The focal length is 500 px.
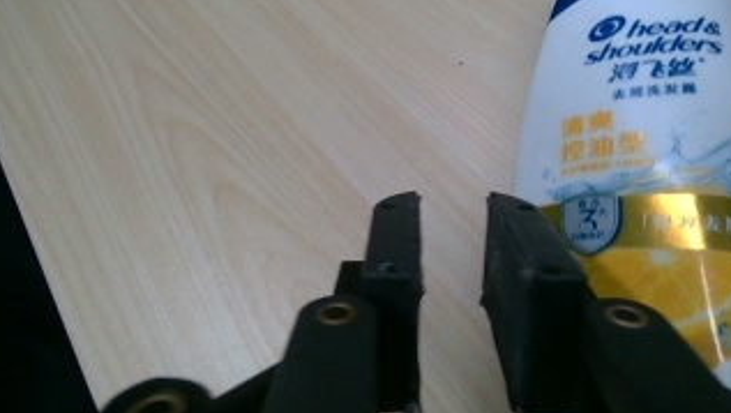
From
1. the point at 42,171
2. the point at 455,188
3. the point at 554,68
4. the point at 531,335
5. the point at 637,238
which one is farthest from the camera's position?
the point at 42,171

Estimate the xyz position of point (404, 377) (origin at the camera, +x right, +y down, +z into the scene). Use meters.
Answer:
(0.006, 0.025, 0.075)

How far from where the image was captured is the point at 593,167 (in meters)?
0.118

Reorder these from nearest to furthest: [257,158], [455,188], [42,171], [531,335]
[531,335]
[455,188]
[257,158]
[42,171]

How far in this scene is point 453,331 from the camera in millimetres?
142

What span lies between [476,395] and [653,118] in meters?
0.084

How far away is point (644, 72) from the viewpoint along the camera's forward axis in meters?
0.121

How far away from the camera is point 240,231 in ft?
0.580

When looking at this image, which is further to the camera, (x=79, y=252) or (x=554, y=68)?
(x=79, y=252)

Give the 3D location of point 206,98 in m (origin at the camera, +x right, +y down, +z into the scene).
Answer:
(-0.065, -0.045, 0.210)

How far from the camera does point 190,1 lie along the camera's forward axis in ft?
0.792

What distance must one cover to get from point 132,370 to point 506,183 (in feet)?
0.436

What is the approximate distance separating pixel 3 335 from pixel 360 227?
7.94 inches

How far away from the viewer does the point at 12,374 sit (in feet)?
0.788

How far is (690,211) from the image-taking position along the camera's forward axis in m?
0.104

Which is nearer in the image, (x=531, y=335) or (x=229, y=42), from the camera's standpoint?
(x=531, y=335)

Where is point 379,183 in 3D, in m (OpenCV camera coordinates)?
(0.005, -0.008, 0.170)

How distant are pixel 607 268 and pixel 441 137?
78 mm

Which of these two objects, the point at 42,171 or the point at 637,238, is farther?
the point at 42,171

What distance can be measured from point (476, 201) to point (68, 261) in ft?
0.492

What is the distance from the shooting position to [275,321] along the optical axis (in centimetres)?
15.9

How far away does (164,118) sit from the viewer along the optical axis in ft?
0.692

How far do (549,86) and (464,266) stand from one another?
57 millimetres
